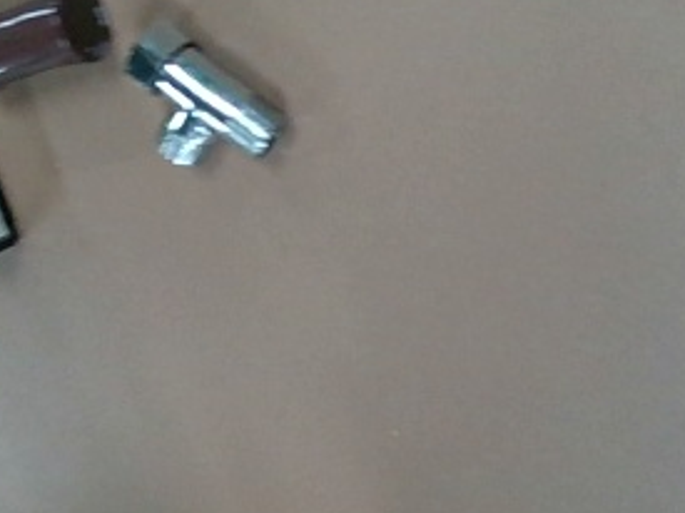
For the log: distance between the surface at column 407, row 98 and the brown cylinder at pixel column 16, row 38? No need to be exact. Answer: 14cm.
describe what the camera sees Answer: A mostly empty tan-grey surface with a chrome T-shaped piece near the top left, part of a glossy dark brown object in the corner, and a bit of a black-edged item at the left edge.
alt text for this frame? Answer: A shiny metal T-shaped fitting on a plain brownish surface, with two other objects cut off at the left edge.
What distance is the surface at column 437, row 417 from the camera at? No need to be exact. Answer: 38cm.
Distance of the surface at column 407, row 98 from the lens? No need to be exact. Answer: 33cm.
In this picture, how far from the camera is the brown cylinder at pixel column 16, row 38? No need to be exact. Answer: 35cm.
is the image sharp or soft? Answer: Soft and a bit grainy
